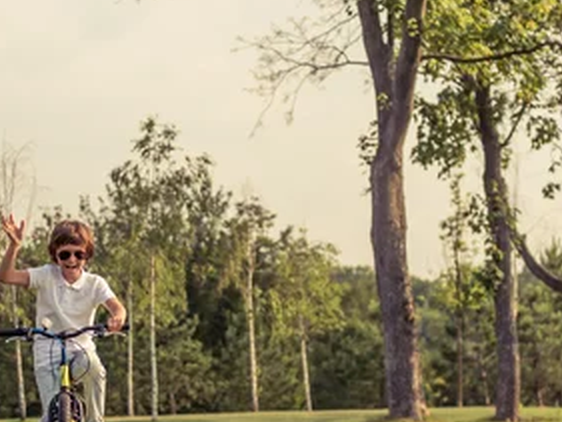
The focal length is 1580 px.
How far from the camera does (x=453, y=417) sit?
42971 mm

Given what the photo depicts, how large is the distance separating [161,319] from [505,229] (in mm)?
24385

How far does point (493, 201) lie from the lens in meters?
40.8

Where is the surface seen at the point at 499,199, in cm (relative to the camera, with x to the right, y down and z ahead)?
(563, -31, 4079)

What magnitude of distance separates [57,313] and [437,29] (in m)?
24.4

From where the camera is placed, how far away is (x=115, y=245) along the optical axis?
186 ft

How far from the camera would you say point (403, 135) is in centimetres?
3465

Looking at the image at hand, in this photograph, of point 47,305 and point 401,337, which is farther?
point 401,337

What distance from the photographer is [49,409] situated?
10468mm

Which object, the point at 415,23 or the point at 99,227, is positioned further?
the point at 99,227

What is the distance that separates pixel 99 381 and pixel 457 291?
109 ft

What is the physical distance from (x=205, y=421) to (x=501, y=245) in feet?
31.8

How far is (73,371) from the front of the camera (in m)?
10.6

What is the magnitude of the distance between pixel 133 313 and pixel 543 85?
30.9m

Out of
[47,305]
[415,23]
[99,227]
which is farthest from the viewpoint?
[99,227]

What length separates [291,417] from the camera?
46.2 meters

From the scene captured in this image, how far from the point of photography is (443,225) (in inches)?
1680

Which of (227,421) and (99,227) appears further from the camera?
(99,227)

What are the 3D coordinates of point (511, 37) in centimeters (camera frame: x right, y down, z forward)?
(514, -389, 3523)

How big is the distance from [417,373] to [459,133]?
7519mm

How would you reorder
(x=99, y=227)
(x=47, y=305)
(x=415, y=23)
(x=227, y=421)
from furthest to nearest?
(x=99, y=227) → (x=227, y=421) → (x=415, y=23) → (x=47, y=305)

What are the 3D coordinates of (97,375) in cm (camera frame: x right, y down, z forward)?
(-125, 112, 1075)

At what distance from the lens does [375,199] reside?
113ft
